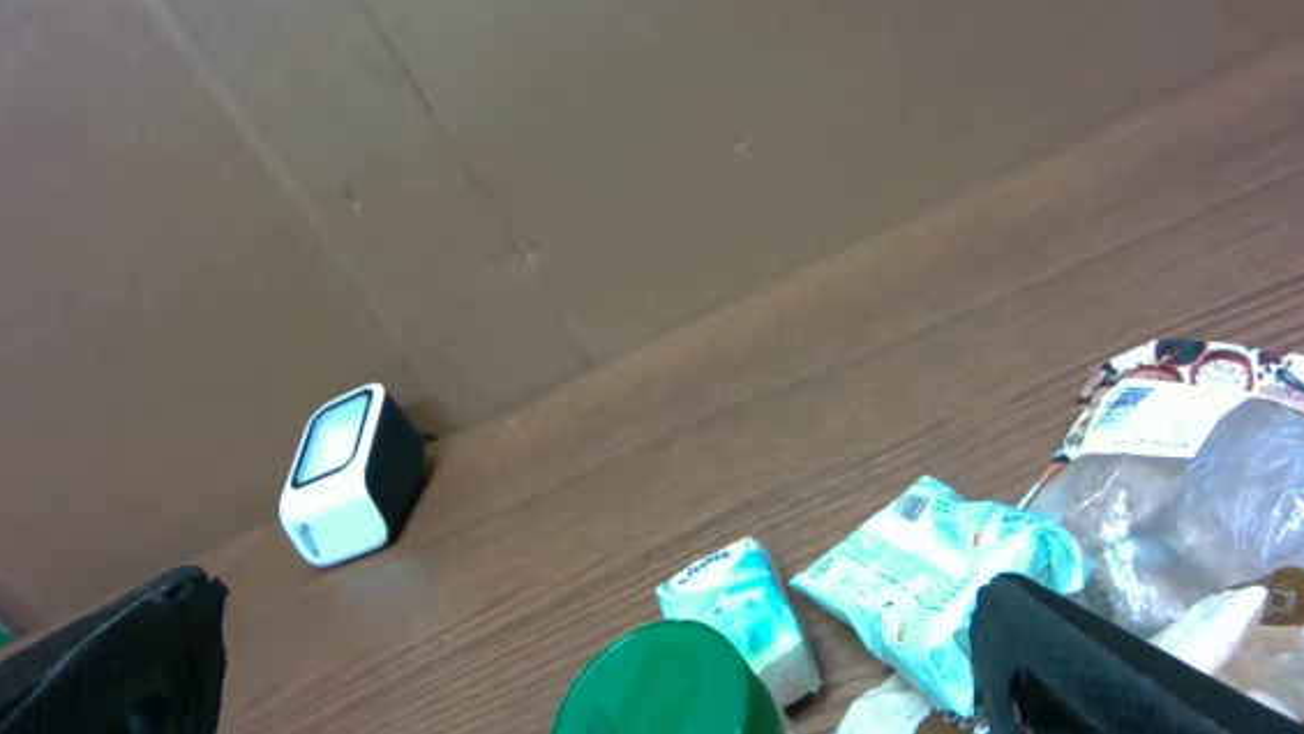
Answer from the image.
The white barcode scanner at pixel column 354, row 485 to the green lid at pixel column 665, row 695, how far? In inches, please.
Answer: approximately 15.7 inches
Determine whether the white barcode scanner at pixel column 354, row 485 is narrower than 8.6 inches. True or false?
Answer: true
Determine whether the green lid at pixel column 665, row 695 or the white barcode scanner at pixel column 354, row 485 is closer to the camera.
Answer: the green lid
